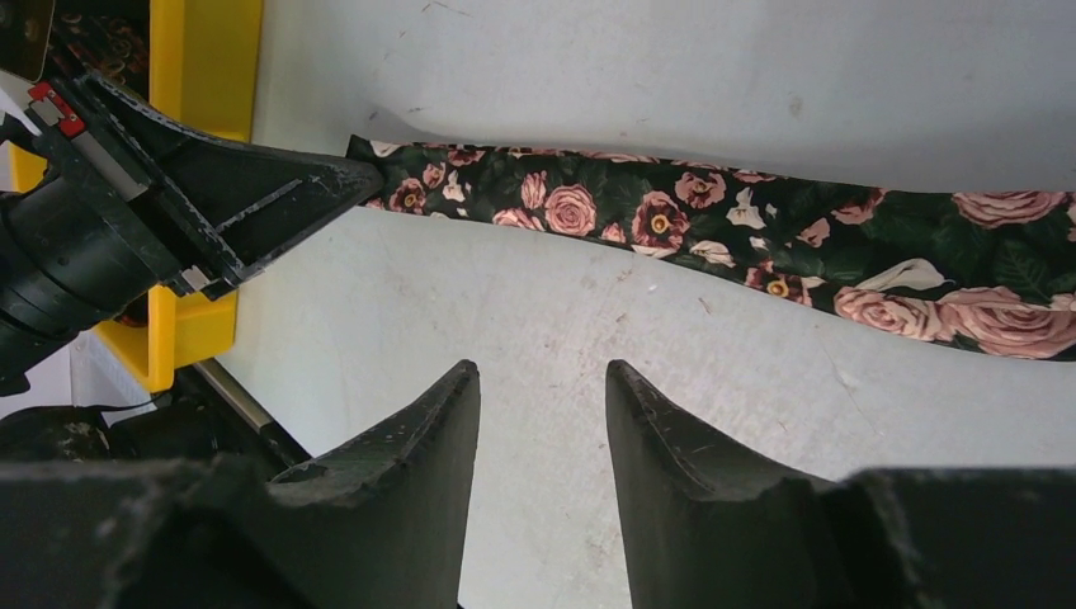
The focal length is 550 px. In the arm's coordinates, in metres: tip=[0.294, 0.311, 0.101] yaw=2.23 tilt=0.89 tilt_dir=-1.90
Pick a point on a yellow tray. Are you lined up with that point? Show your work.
Yellow tray: pixel (203, 31)
Going straight down, the gripper lands at: (669, 314)
Gap right in the picture: about -0.256 m
Gap up in the picture: about 0.144 m
Picture right, in the arm's axes = (cos(yaw), sin(yaw)) = (cos(2.23), sin(2.23)) = (-0.612, 0.790)
Picture up, in the arm's axes = (-sin(yaw), cos(yaw)) = (-0.790, -0.612)
Move = gap right * picture right + gap up * picture up = -0.256 * (-0.612, 0.790) + 0.144 * (-0.790, -0.612) = (0.043, -0.290) m
Goal = tip + move = (0.294, 0.311) + (0.043, -0.290) = (0.337, 0.021) m
Distance to move = sqrt(0.043^2 + (-0.290)^2) = 0.293 m
Lined up (within 0.02 m)? 0.293 >= 0.02, so no
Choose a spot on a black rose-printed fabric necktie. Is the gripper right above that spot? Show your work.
Black rose-printed fabric necktie: pixel (943, 267)
Going straight down, the gripper lands at: (669, 314)
Gap right in the picture: about 0.089 m
Gap up in the picture: about 0.025 m
Picture right, in the arm's axes = (cos(yaw), sin(yaw)) = (cos(2.23), sin(2.23)) = (-0.612, 0.790)
Picture up, in the arm's axes = (-sin(yaw), cos(yaw)) = (-0.790, -0.612)
Move = gap right * picture right + gap up * picture up = 0.089 * (-0.612, 0.790) + 0.025 * (-0.790, -0.612) = (-0.074, 0.055) m
Goal = tip + move = (0.294, 0.311) + (-0.074, 0.055) = (0.220, 0.366) m
Distance to move = sqrt((-0.074)^2 + 0.055^2) = 0.092 m
Lined up (within 0.02 m)? 0.092 >= 0.02, so no
